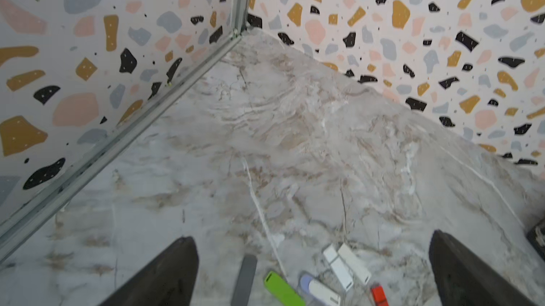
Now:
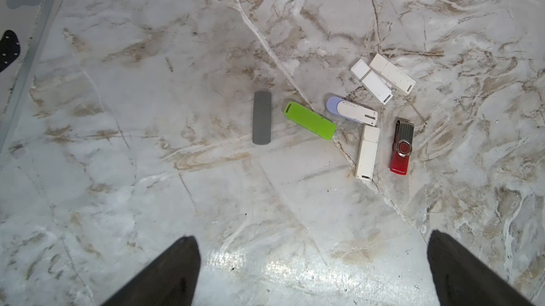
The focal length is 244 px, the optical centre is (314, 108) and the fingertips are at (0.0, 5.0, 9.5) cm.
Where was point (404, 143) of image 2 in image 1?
out of view
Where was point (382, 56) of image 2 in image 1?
[347, 246]
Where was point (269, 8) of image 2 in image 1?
[271, 190]
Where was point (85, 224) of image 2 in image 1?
out of view
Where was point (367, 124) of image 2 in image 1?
out of view
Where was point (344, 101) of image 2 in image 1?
[315, 280]
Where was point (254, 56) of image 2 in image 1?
[251, 224]
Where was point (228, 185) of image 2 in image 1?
out of view
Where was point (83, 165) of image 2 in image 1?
[61, 298]
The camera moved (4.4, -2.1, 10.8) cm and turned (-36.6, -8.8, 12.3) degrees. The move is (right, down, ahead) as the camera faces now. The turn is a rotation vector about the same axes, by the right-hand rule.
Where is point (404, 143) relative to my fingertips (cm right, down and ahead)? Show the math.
In image 1: out of view, so can't triangulate
Depth ≈ 26.6 cm
Right of the camera ≈ 9.8 cm
Down from the camera ≈ 3.5 cm
Offset = (right, down, depth) - fingertips = (9.8, 3.5, 26.6) - (0.0, 5.0, 9.5) = (9.8, -1.5, 17.1) cm
Between the fingers? no
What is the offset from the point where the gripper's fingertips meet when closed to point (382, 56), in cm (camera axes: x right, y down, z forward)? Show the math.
In image 1: (347, 246)
Lens distortion: small, but non-square pixels can throw off triangulation
Depth ≈ 28.1 cm
Right of the camera ≈ 7.8 cm
Down from the camera ≈ -5.6 cm
Offset = (right, down, depth) - fingertips = (7.8, -5.6, 28.1) - (0.0, 5.0, 9.5) = (7.8, -10.6, 18.6) cm
Between the fingers? no
